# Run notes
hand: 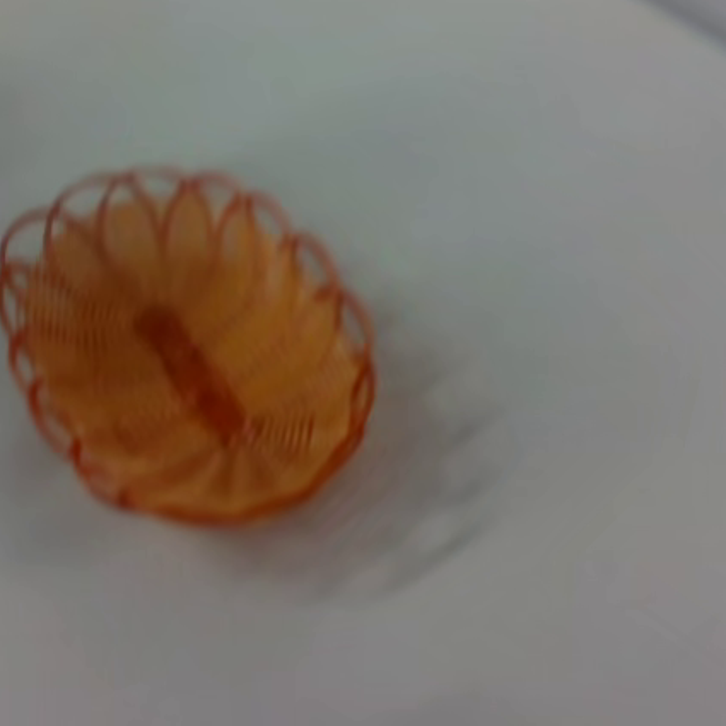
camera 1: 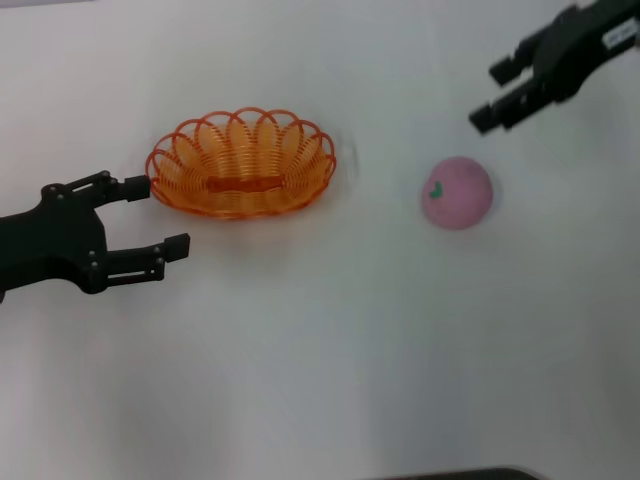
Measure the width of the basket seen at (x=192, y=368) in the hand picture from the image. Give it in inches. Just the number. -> 5.4
